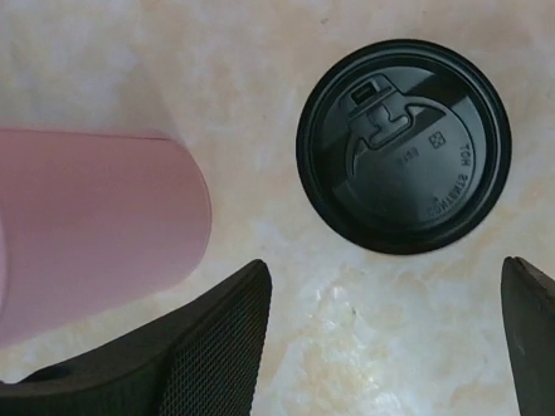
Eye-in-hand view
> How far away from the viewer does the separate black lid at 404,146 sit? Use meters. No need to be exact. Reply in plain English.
Roughly 0.24 m.
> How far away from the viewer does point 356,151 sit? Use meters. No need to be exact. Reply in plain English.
Roughly 0.24 m.
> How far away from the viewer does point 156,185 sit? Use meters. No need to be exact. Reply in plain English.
Roughly 0.31 m.
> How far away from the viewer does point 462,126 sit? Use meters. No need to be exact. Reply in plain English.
Roughly 0.23 m.
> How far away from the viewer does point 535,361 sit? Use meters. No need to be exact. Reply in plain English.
Roughly 0.11 m.
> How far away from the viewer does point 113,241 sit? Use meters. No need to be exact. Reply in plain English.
Roughly 0.28 m.
